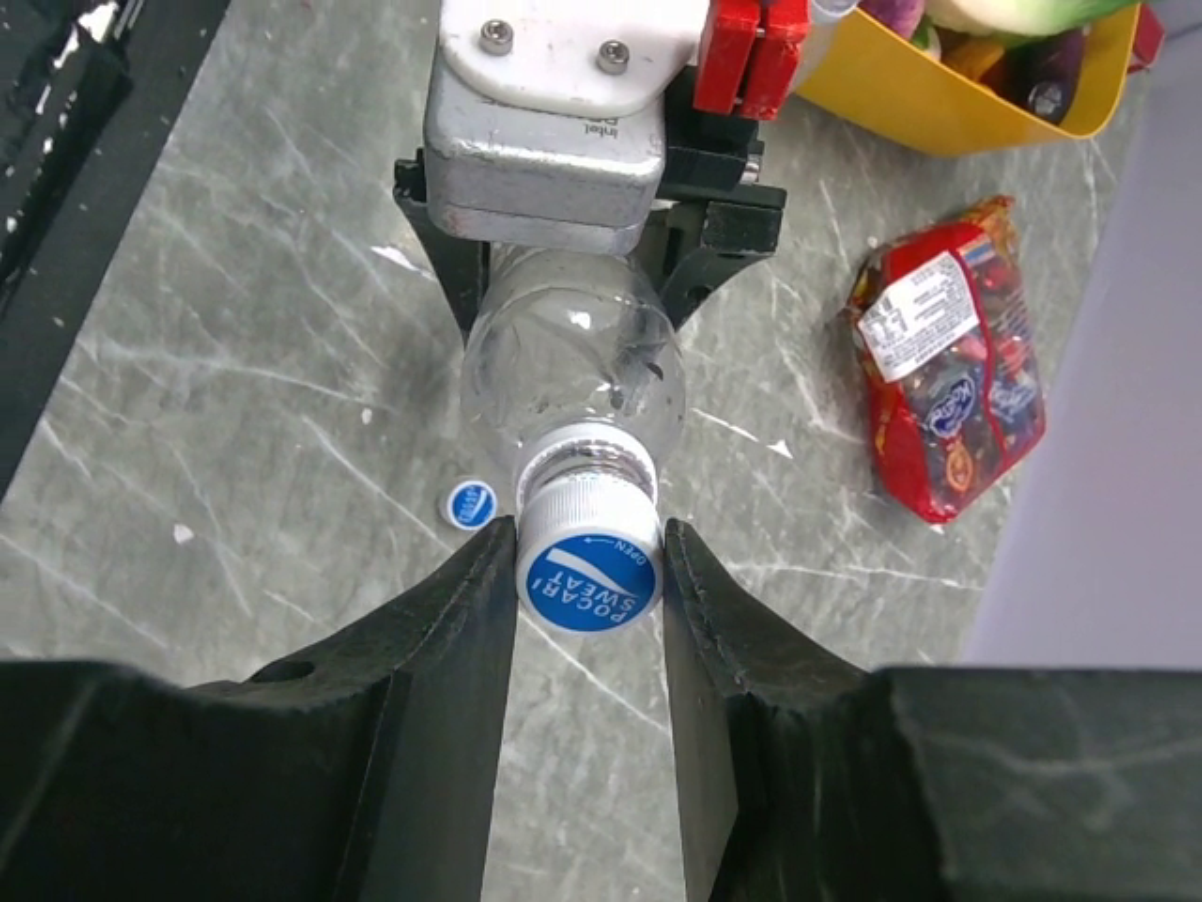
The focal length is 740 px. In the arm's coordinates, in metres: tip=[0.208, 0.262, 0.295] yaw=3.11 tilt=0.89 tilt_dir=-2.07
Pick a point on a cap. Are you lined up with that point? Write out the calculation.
Cap: pixel (590, 540)
Where the gripper would land, going straight down: (588, 538)
Gap right in the image ~ -0.008 m
Gap up in the image ~ 0.005 m
Image right, in the arm's axes = (cos(yaw), sin(yaw)) = (cos(3.11), sin(3.11)) = (-1.000, 0.032)
Image up, in the arm's axes = (-sin(yaw), cos(yaw)) = (-0.032, -1.000)
Move = gap right * image right + gap up * image up = -0.008 * (-1.000, 0.032) + 0.005 * (-0.032, -1.000) = (0.008, -0.005) m
Target = tip + move = (0.208, 0.262) + (0.008, -0.005) = (0.216, 0.257) m
Length of the move = sqrt(0.008**2 + (-0.005)**2) = 0.009 m
Lined up (within 0.02 m)? 0.009 < 0.02, so yes
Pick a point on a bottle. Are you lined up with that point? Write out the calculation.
Bottle: pixel (573, 374)
Where the gripper would land, going straight down: (588, 538)
Gap right in the image ~ 0.009 m (measured parallel to the ground, though from here the point appears left of the landing spot)
Gap up in the image ~ 0.032 m
Image right, in the arm's axes = (cos(yaw), sin(yaw)) = (cos(3.11), sin(3.11)) = (-1.000, 0.032)
Image up, in the arm's axes = (-sin(yaw), cos(yaw)) = (-0.032, -1.000)
Move = gap right * image right + gap up * image up = 0.009 * (-1.000, 0.032) + 0.032 * (-0.032, -1.000) = (-0.010, -0.032) m
Target = tip + move = (0.208, 0.262) + (-0.010, -0.032) = (0.198, 0.230) m
Length of the move = sqrt((-0.010)**2 + (-0.032)**2) = 0.034 m
Lined up (within 0.02 m)? 0.034 >= 0.02, so no
